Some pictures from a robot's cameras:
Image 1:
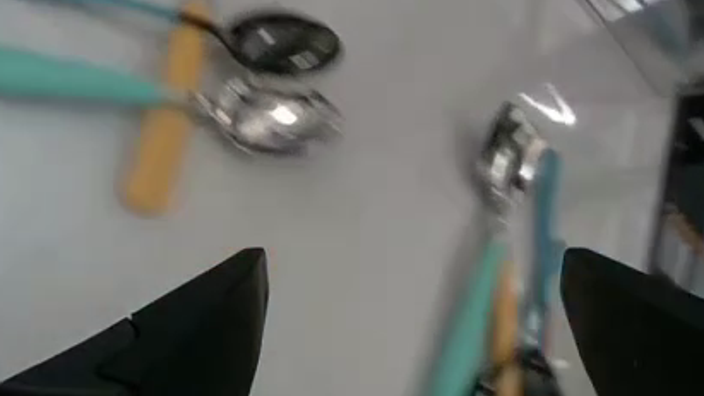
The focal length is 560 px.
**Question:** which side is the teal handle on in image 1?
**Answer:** right

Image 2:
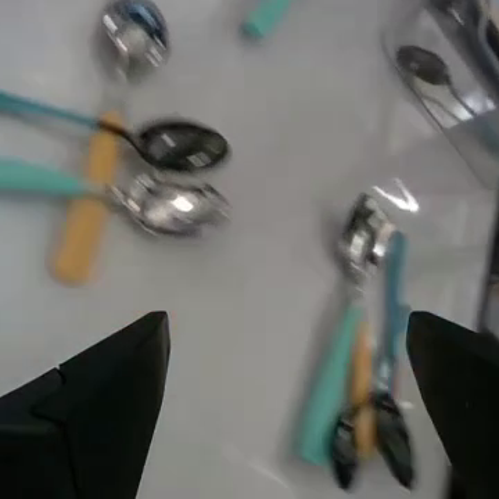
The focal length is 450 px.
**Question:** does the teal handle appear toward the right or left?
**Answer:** right

